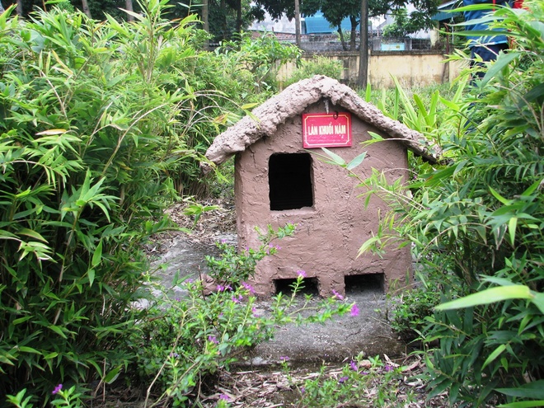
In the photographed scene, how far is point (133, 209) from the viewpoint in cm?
248

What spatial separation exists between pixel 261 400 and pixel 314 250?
1.50 meters

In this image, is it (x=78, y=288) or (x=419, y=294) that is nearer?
(x=78, y=288)

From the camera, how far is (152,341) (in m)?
2.68

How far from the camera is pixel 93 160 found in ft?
7.39

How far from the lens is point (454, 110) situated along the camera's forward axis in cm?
216

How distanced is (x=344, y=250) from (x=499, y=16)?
2.59 metres

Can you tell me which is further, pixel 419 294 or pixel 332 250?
pixel 332 250

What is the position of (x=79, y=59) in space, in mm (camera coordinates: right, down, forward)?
(-860, -645, 2312)

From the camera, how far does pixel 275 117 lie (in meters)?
3.76

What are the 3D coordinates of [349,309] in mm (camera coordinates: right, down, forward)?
(344, 466, 2287)

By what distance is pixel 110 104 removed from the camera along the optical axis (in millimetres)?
2217

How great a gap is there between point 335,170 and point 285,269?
86 cm

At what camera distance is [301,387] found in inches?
110

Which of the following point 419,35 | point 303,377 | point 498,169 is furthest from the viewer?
point 419,35

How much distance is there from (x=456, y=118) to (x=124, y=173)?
1585mm

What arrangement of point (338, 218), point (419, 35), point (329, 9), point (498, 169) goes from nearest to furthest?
point (498, 169)
point (338, 218)
point (329, 9)
point (419, 35)

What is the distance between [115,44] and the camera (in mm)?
2449

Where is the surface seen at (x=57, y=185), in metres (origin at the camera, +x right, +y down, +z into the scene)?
(-0.94, -0.08, 2.26)

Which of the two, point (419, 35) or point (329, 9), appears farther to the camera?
point (419, 35)

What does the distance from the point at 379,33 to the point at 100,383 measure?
3505 cm

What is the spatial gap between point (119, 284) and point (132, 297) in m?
0.09

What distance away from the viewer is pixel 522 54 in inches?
75.0
